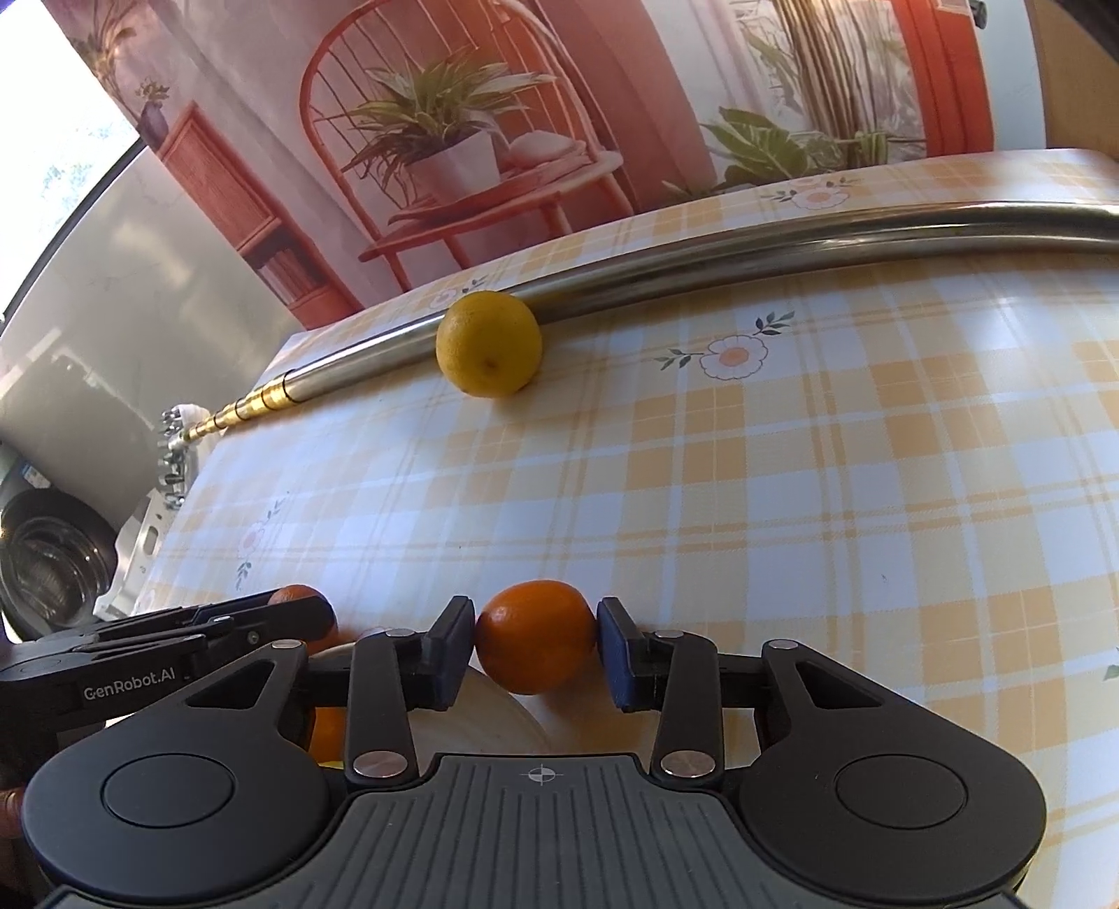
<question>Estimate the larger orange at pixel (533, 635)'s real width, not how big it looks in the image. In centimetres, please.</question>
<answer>3.2 cm</answer>
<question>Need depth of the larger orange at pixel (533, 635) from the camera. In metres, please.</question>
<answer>0.130 m</answer>
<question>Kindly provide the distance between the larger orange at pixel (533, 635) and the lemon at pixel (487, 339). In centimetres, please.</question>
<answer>15.8 cm</answer>
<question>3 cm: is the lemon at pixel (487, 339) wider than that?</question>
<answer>yes</answer>
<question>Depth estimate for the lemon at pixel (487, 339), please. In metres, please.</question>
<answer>0.242 m</answer>
